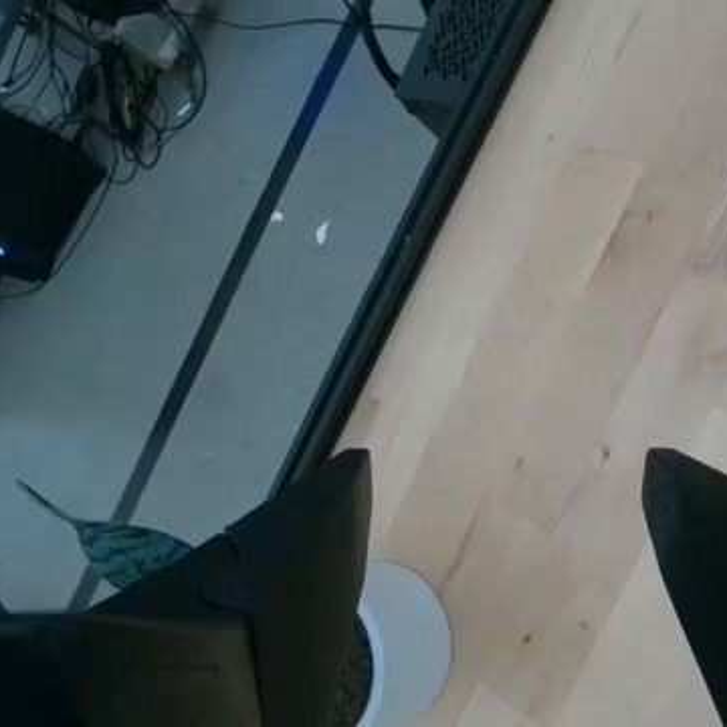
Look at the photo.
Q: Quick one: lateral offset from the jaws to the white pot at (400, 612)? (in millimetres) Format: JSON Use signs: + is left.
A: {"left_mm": 40}
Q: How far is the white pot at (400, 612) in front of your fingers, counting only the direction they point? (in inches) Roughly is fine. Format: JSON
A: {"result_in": 8}
